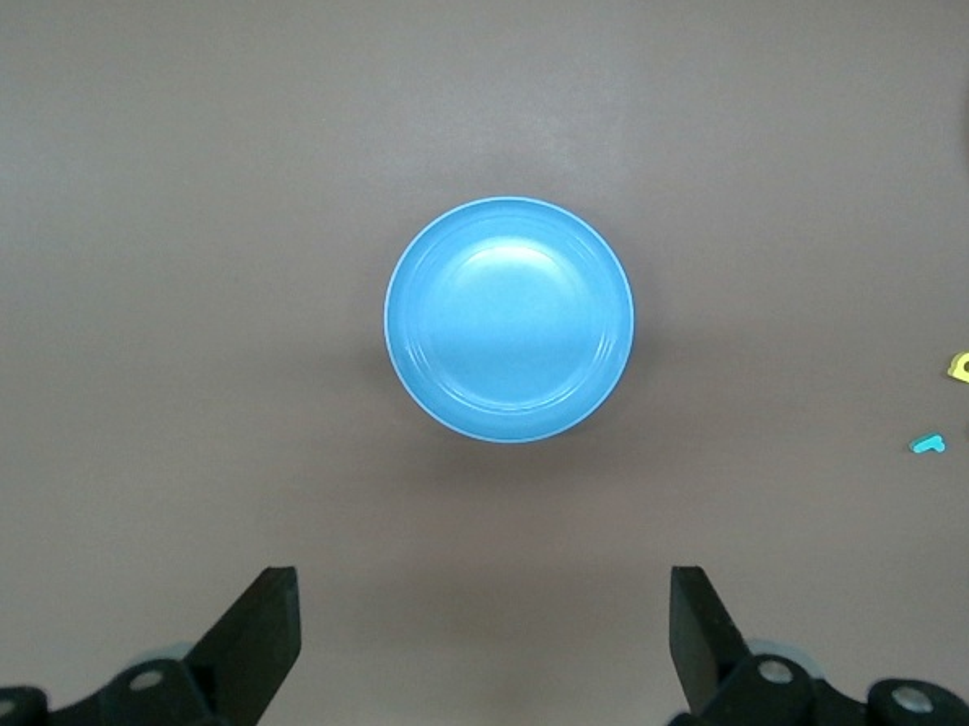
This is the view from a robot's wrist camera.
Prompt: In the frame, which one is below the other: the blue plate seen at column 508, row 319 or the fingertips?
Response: The fingertips.

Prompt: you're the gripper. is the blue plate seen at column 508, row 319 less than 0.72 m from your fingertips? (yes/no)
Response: Yes.

